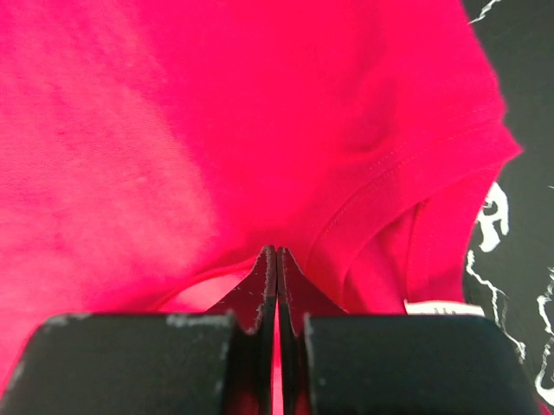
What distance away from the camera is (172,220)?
0.173 m

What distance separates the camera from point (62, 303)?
0.666 ft

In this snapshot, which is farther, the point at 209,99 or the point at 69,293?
the point at 69,293

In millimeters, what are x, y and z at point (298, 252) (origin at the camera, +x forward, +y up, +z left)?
(165, -20, -9)

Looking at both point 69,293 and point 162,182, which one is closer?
point 162,182

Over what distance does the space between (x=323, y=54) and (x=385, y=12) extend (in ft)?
0.090

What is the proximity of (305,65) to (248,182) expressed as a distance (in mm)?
58

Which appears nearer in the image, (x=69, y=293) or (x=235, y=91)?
(x=235, y=91)

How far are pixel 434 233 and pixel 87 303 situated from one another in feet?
0.642

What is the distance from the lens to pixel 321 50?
0.450ft

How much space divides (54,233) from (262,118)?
0.438ft

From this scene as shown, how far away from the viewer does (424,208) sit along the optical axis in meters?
0.151

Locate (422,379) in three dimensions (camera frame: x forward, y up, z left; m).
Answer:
(0.030, -0.015, -0.013)

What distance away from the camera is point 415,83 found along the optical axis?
134 mm

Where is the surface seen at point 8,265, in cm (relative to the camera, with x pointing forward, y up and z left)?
(19.9, -3.2, 16.1)

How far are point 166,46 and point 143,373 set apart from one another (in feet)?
0.483

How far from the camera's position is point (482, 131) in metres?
0.133

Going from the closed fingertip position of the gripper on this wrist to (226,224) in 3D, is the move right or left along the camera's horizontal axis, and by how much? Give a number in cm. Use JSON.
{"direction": "left", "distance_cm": 2.5}

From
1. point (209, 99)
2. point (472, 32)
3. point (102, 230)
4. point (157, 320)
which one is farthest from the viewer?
point (102, 230)

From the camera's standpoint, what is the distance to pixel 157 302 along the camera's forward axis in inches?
7.53

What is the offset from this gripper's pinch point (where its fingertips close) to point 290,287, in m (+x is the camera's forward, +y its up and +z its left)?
(-0.052, -0.003, -0.005)

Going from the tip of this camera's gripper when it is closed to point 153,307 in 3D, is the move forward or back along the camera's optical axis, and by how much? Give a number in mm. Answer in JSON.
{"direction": "forward", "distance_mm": 43}

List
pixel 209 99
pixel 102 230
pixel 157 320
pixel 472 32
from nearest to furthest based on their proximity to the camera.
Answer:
pixel 157 320 < pixel 472 32 < pixel 209 99 < pixel 102 230

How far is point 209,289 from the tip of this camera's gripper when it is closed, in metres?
0.052

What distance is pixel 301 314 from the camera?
0.079 m

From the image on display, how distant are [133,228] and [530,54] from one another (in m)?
0.194

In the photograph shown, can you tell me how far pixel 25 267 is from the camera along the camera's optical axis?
0.197 metres
